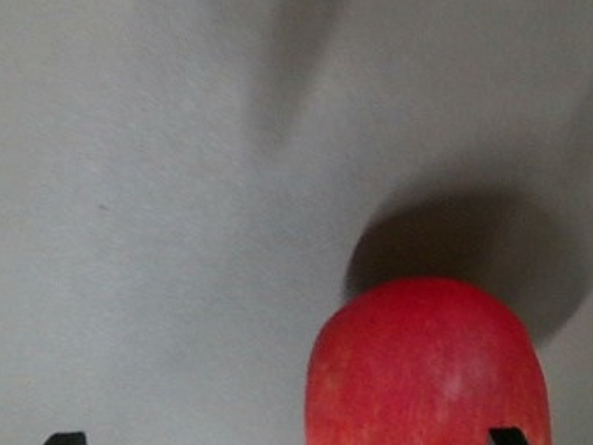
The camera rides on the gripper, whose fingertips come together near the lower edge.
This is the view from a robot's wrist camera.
So is the red pomegranate at pixel <426, 412> left of the fingers, or right of them? right
Looking down the gripper's axis, how far ahead of the tips is the red pomegranate at pixel <426, 412> (cm)? Leave out the unit. 0.6
